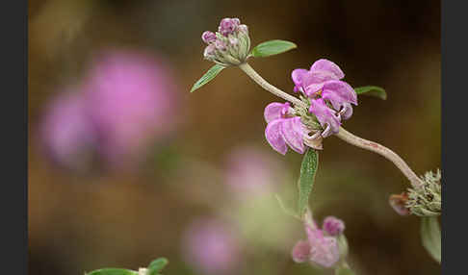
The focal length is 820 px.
(1) Actual length of the leaf pair @ (254, 53), please. A rough figure will do. Tell me briefly.
Solution: The longest side of the leaf pair @ (254, 53) is approximately 60mm.
(2) I'm curious how long the pink blossom on stem @ (284, 129) is. A rough figure will do. Answer in a sentence.
Solution: Lengthwise, the pink blossom on stem @ (284, 129) comes in at around 29mm.
(3) What's the actual width across the fuzzy stem @ (341, 132)? A rough figure will do. Tell me briefly.
Solution: The fuzzy stem @ (341, 132) is approximately 4mm in width.
(4) Does the width of the pink blossom on stem @ (284, 129) exceed 7.8mm? Return a boolean.
Solution: True
